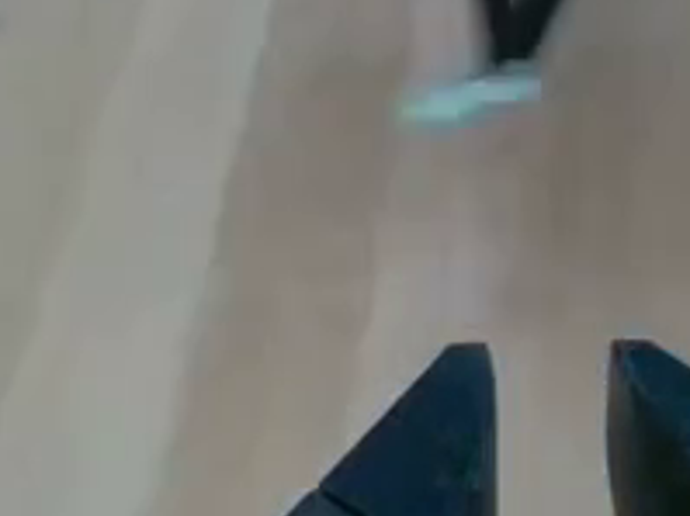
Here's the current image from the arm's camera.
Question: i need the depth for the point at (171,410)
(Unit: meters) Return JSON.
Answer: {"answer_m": 0.291}

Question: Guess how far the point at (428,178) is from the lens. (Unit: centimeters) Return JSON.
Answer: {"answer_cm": 31.1}

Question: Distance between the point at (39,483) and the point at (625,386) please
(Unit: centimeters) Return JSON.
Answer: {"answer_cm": 22.1}

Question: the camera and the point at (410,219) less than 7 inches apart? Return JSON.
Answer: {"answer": false}

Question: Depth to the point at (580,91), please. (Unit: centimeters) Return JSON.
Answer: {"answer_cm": 31.4}

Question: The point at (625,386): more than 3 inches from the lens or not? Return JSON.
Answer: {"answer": true}

